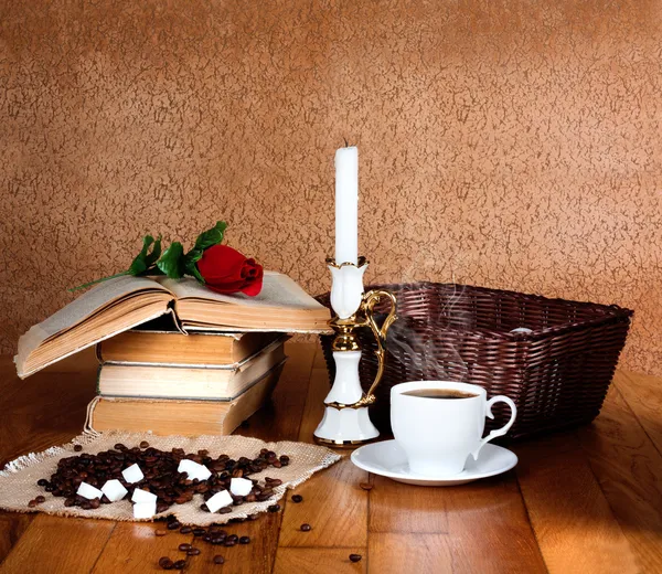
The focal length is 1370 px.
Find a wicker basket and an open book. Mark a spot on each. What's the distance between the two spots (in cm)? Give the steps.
Wicker basket: pixel (497, 353), depth: about 125.8 cm
Open book: pixel (158, 303), depth: about 128.6 cm
Difference across the image: about 31.9 cm
Depth difference = 128.6 - 125.8 = 2.8 cm
Total distance = sqrt(difference across the image^2 + depth difference^2) = sqrt(31.9^2 + 2.8^2) = 32.0 cm
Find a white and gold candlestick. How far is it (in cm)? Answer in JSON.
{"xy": [350, 318], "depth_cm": 130.8}
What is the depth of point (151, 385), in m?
1.318
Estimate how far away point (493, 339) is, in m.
1.256
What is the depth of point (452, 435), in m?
1.148
